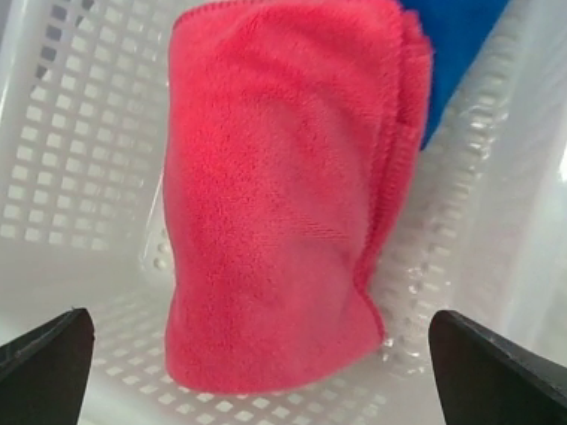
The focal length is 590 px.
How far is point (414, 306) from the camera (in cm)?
29.2
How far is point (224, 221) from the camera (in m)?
0.231
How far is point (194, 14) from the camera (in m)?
0.245
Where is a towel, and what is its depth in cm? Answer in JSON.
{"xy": [302, 88], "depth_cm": 22.1}
